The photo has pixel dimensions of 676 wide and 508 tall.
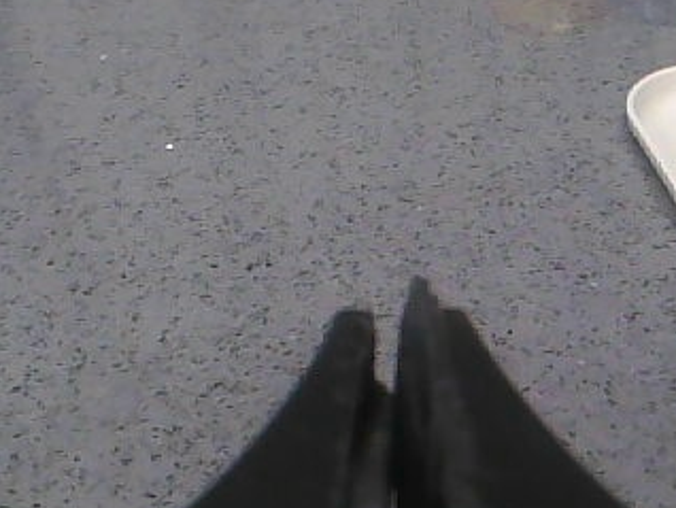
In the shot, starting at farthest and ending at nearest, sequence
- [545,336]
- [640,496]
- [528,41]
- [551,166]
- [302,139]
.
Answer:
[528,41]
[302,139]
[551,166]
[545,336]
[640,496]

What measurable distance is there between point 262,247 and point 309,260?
2.1 cm

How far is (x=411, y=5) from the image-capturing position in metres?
0.554

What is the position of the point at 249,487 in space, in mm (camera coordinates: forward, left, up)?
(83, 7, -18)

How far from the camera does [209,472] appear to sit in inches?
12.68

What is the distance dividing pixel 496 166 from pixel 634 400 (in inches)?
5.30

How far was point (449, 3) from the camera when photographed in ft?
1.808

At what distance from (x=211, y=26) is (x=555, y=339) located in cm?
29.6

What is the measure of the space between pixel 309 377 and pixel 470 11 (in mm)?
461

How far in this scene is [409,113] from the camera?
0.467 meters

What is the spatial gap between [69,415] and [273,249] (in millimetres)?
96

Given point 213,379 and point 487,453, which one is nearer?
point 487,453

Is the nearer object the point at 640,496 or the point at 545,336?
the point at 640,496

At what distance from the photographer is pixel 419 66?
49.8 cm

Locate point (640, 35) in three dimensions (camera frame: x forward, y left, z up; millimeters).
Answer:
(501, -150, 108)

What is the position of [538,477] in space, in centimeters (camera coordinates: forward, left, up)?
(8.4, -1.6, -1.7)

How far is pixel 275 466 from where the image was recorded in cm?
8.7

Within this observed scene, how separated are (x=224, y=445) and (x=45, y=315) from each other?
0.099 m

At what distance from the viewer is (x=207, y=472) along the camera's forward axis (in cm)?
32.2

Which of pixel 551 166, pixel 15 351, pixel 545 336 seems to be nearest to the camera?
pixel 545 336

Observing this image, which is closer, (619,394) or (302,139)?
(619,394)

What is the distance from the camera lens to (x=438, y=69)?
0.496m

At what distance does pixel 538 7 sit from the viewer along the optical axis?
535 mm
